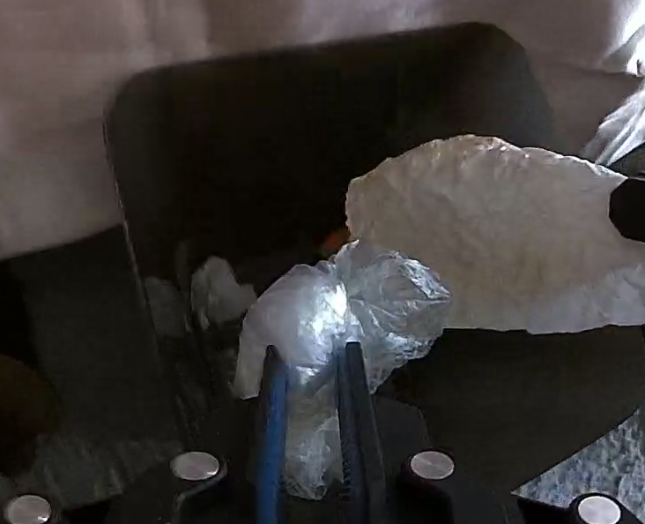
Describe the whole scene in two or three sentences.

A gripper with two narrow fingers holds a crumpled, clear plastic bag or film in front of a dark, glossy surface with rounded corners. A pale, wrinkled sheet with an uneven edge extends in from the right, and a light, fabric-like surface runs along the top. The lighting is dim, with a bright highlight on the crumpled plastic.

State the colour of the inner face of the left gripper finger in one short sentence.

It is blue.

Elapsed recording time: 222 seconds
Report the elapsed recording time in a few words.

222 seconds

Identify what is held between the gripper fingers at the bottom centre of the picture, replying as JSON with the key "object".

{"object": "crumpled clear plastic"}

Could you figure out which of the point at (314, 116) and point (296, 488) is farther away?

The point at (314, 116), I'd say.

